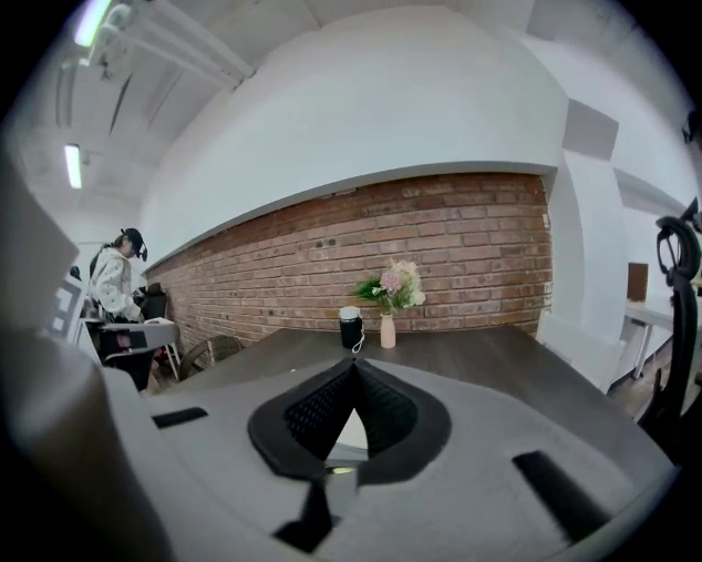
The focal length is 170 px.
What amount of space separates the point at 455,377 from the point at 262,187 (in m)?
1.102

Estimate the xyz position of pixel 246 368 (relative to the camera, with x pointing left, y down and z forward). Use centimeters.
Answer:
(38.3, 32.2, 51.8)

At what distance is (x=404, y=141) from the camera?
1.652 feet

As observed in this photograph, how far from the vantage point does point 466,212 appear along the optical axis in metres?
0.590

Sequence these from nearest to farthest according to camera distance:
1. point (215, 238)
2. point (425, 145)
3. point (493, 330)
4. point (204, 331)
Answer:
point (425, 145) → point (493, 330) → point (215, 238) → point (204, 331)

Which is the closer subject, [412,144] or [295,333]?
[412,144]

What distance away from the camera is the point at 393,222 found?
693mm

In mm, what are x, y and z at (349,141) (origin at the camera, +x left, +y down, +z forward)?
(9, -577, 567)

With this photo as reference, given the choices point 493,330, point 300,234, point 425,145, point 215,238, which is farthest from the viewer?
point 215,238

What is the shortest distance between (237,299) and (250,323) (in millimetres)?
198

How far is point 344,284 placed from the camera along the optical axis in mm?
796

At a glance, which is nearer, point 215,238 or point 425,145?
point 425,145

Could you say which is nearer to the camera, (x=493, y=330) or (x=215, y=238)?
(x=493, y=330)

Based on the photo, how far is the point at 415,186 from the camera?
25.28 inches

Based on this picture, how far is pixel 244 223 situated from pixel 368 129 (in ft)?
3.047

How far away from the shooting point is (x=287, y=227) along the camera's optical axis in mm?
865

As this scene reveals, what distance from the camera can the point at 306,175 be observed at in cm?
64.8

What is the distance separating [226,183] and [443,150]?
3.920 ft

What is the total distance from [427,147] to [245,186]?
92.4cm

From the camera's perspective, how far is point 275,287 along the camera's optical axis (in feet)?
3.072

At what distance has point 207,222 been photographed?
3.023 feet

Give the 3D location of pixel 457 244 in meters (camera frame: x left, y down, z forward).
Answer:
(-0.449, -0.152, 0.620)

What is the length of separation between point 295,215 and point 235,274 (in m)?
0.636
